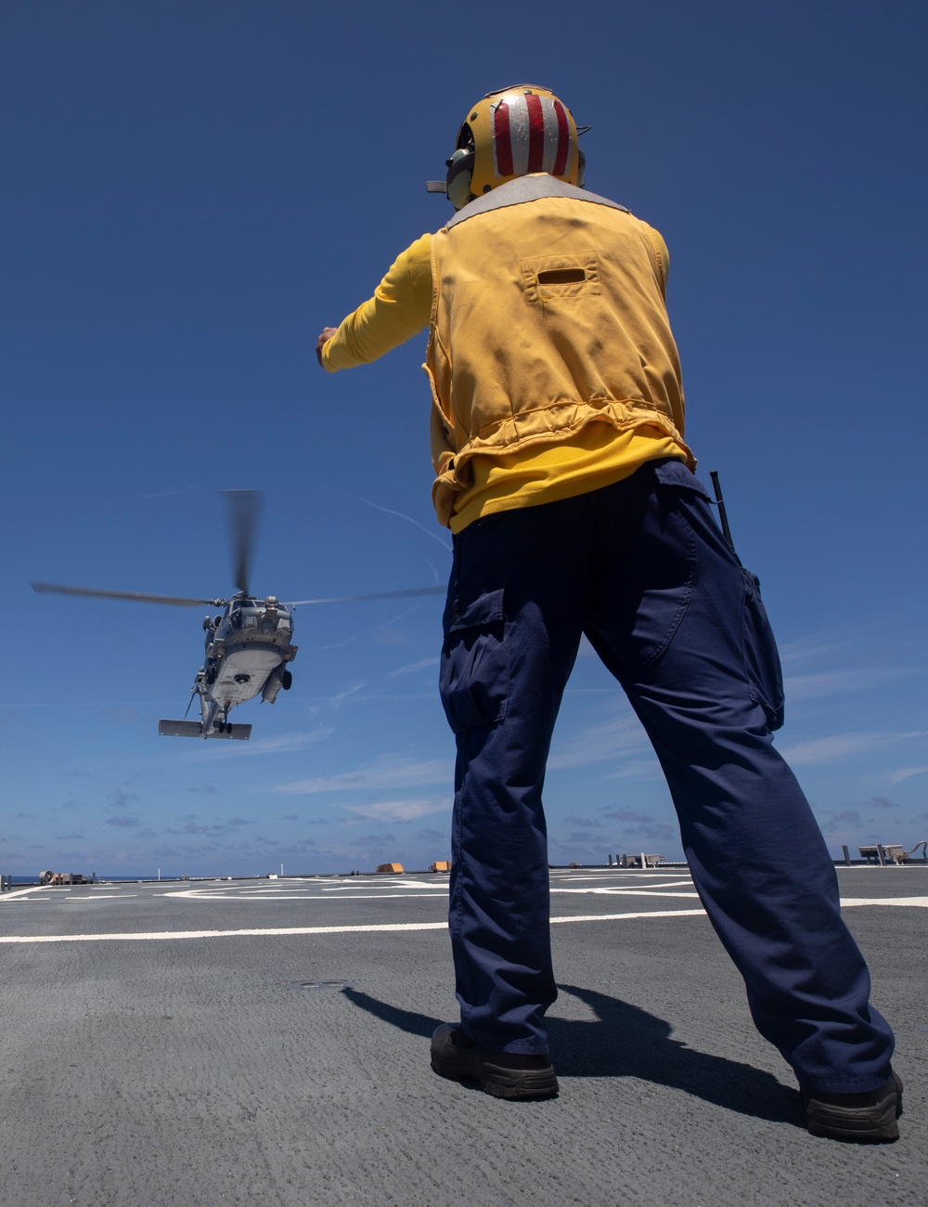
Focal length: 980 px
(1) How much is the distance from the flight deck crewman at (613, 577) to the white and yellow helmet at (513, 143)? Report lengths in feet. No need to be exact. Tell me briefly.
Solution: Best guess: 3 feet.
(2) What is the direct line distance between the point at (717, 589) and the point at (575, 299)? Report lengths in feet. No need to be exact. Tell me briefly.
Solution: Straight line: 2 feet.
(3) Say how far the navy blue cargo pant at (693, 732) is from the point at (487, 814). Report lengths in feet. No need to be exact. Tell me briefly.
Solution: The distance is about 1 foot.
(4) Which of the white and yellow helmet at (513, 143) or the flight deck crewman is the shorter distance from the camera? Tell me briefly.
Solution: The flight deck crewman is closest.
